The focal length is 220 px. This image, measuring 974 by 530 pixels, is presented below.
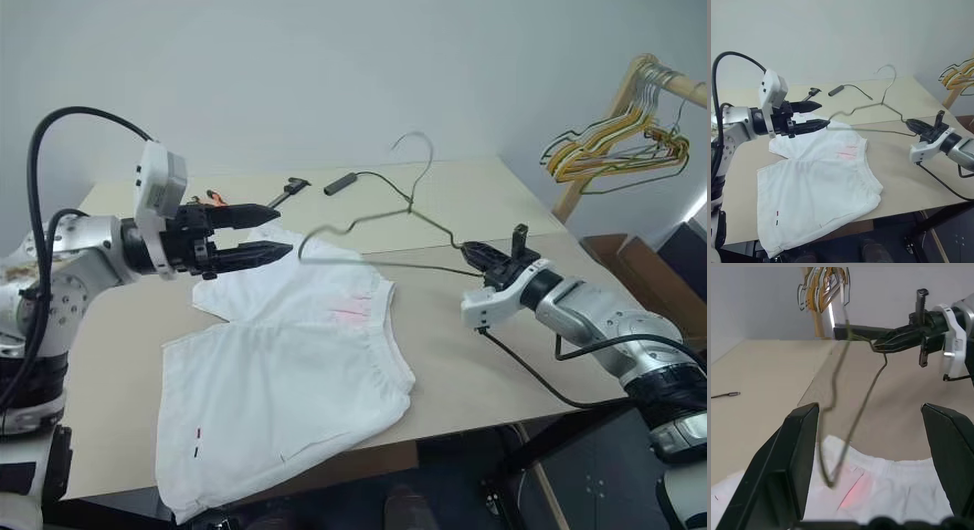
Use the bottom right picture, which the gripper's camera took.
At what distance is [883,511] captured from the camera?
273 mm

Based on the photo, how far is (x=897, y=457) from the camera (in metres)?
0.346

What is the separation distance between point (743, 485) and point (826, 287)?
0.729 meters

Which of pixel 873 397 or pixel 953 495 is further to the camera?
pixel 873 397

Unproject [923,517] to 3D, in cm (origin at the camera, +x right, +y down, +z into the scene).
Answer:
(10.0, 14.8, 26.1)

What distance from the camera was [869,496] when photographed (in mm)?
290

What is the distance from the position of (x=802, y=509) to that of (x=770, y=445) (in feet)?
0.083

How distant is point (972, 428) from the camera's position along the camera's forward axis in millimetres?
72

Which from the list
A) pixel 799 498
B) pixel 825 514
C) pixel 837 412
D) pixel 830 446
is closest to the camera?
pixel 799 498

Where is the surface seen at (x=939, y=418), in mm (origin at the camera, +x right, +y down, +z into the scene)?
(40, 8, 86)

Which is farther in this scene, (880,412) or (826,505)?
(880,412)

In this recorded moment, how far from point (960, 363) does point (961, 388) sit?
0.196m

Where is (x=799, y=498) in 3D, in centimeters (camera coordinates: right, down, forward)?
(-1.4, 3.3, 6.9)

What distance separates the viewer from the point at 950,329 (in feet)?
1.006

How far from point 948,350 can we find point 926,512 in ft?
0.714

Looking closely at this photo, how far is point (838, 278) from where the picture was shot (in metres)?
0.785

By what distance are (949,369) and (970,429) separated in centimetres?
25.9

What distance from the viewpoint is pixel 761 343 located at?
0.837 metres

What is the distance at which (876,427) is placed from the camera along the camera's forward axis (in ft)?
1.334

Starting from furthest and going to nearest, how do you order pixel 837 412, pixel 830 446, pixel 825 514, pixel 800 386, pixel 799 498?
pixel 800 386, pixel 837 412, pixel 830 446, pixel 825 514, pixel 799 498

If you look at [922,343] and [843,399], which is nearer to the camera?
[922,343]

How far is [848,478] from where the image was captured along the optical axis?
0.316 meters

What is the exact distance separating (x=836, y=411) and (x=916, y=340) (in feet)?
0.716
